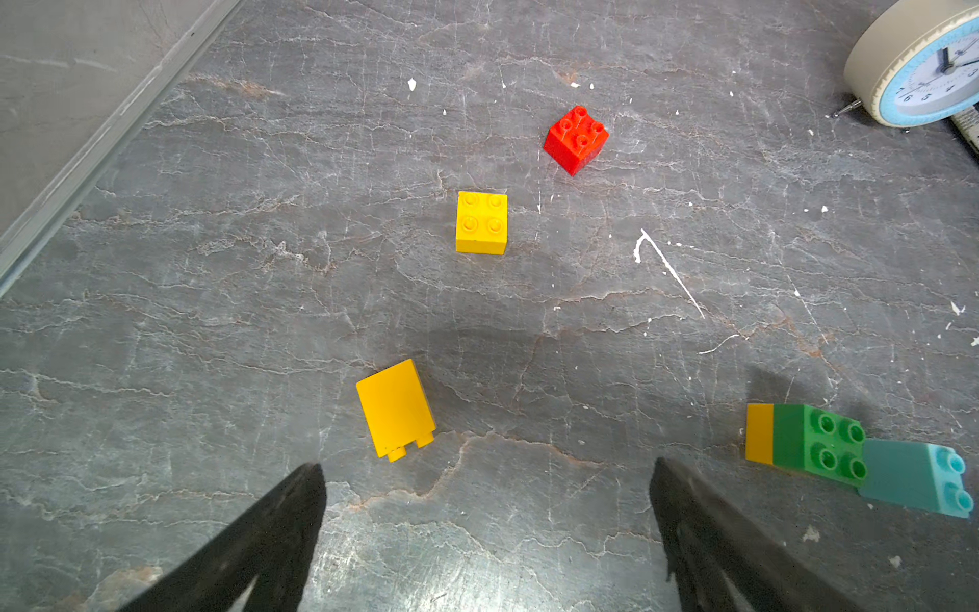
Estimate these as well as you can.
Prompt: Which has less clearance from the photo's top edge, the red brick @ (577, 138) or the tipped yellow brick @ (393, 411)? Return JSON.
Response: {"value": "the red brick"}

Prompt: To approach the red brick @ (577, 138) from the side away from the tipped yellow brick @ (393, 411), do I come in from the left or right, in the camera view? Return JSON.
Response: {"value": "right"}

